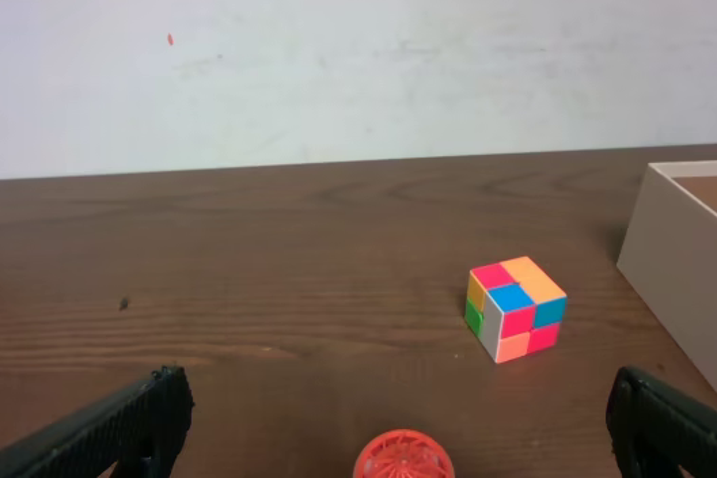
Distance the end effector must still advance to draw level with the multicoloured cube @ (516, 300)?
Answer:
172 millimetres
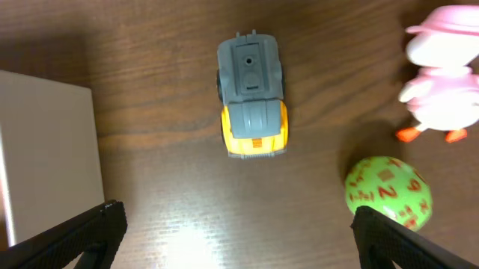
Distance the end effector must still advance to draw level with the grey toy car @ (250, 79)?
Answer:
112 millimetres
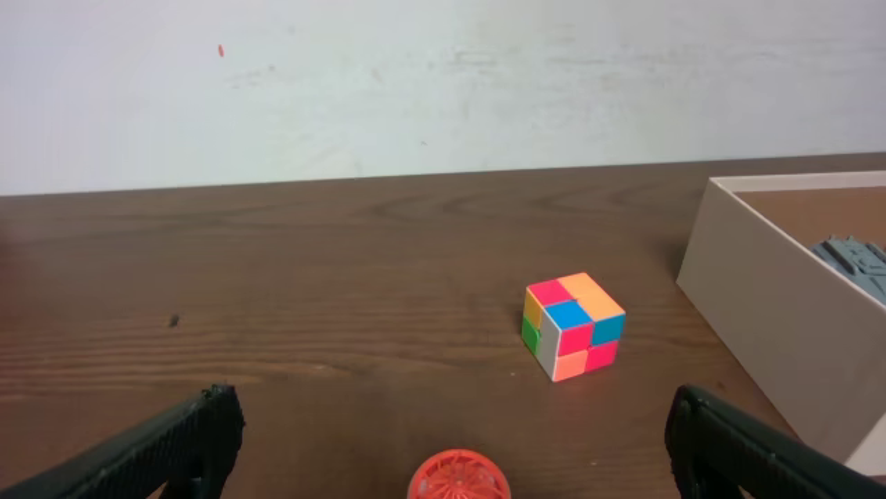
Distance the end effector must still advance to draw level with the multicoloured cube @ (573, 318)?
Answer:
172 millimetres
